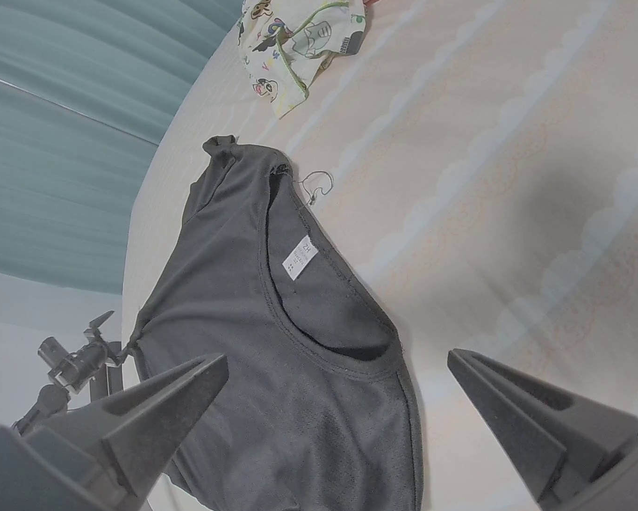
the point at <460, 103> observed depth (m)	0.123
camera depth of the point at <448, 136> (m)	0.127
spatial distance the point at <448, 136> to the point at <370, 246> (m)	0.085
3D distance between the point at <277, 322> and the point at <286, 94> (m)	0.238
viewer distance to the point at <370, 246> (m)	0.152
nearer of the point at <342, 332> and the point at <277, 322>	point at <342, 332>
